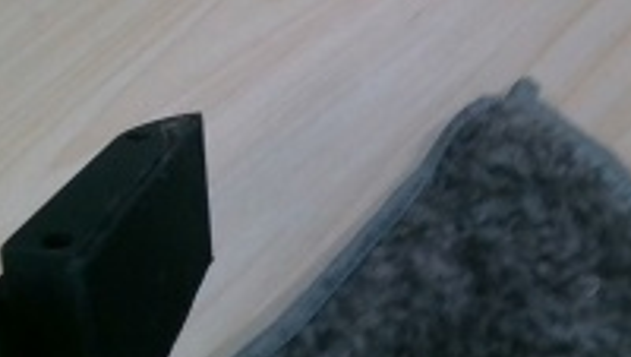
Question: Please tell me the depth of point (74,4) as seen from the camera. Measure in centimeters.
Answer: 20.5 cm

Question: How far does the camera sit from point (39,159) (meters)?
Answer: 0.190 m

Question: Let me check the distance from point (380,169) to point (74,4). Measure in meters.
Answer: 0.104 m

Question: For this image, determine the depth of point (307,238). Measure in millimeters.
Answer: 171 mm

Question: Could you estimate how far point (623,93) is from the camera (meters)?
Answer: 0.170 m

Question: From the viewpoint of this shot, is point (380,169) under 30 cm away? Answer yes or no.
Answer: Yes

